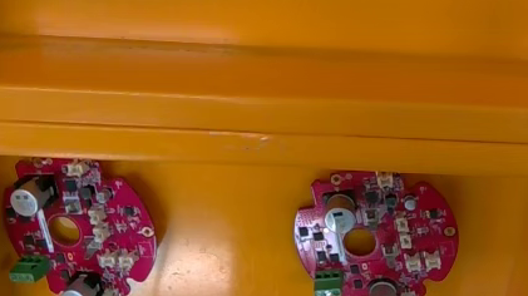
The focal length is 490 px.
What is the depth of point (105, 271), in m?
0.277
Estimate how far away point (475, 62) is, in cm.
25.5
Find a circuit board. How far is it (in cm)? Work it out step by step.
Pixel: (353, 232)
Edges: (295, 238), (458, 238)
Span in the image = 458 - 295 = 163 px
True span ≈ 9.1 cm
Distance = focal length · true span / span in the image = 490 · 9.1 / 163 = 27.4 cm
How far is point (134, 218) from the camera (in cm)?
26.5
